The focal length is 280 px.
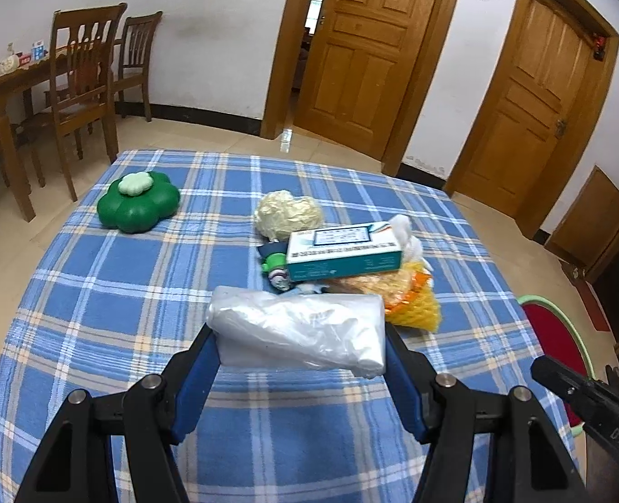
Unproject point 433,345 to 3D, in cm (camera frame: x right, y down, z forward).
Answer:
(11.2, 8.4, 22.6)

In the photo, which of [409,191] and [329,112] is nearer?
[409,191]

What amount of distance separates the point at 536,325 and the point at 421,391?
474 millimetres

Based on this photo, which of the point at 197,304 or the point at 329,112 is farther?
the point at 329,112

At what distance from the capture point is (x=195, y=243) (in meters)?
0.255

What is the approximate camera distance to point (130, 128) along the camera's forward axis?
1660 millimetres

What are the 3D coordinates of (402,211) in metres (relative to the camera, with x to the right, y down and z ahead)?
(0.133, -0.057, 0.382)

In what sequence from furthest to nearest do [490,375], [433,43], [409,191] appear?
[433,43]
[409,191]
[490,375]

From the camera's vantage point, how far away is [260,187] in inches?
13.72

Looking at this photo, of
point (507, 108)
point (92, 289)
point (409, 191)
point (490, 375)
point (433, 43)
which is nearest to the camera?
point (92, 289)

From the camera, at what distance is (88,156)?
1.327 m

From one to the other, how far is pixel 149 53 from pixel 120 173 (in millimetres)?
1949

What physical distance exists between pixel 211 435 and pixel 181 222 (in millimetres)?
211

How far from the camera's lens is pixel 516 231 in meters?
1.830

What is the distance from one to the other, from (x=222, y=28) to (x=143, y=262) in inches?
74.93

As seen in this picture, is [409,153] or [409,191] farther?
[409,153]

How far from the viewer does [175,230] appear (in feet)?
0.859

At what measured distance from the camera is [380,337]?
0.336 ft

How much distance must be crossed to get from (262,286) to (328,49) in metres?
2.081

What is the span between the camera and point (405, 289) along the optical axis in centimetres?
20.5

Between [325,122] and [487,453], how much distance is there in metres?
2.188

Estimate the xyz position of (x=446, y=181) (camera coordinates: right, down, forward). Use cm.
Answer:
(96.5, -49.1, 175.4)

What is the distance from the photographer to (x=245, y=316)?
10.1 centimetres
